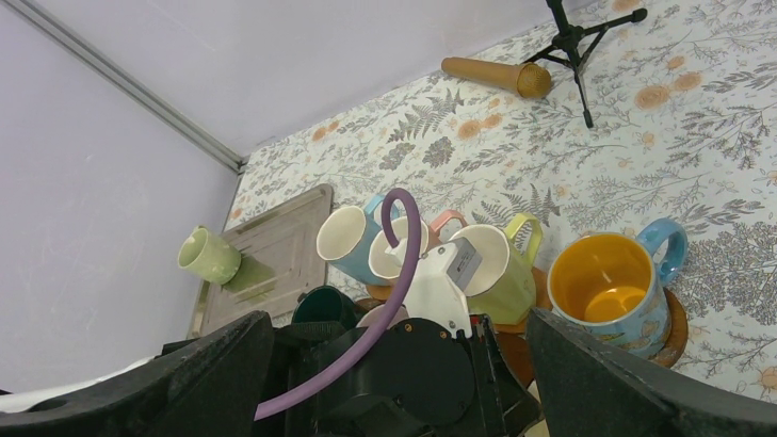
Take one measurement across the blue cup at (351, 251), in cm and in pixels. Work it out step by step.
True size ~ 9.6 cm
Edge pixels: (349, 205), (353, 278)
Size in the image = sqrt((353 - 349)**2 + (278 - 205)**2) = 73 px
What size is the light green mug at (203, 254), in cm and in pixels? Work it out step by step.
True size ~ 11.7 cm
Edge pixels: (184, 242), (235, 273)
Size in the image = sqrt((235 - 184)**2 + (273 - 242)**2) = 60 px
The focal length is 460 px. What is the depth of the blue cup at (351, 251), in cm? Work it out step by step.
Distance = focal length * true size / size in the image = 460 * 9.6 / 73 = 60.5 cm
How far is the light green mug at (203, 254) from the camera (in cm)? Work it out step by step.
Distance = focal length * true size / size in the image = 460 * 11.7 / 60 = 89.7 cm
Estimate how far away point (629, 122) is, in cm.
58.2
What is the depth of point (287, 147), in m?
1.049
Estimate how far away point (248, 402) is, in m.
0.128
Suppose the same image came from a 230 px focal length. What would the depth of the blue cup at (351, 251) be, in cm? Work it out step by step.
Distance = focal length * true size / size in the image = 230 * 9.6 / 73 = 30.2 cm
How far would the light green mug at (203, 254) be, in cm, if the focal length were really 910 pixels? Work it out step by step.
Distance = focal length * true size / size in the image = 910 * 11.7 / 60 = 177.4 cm
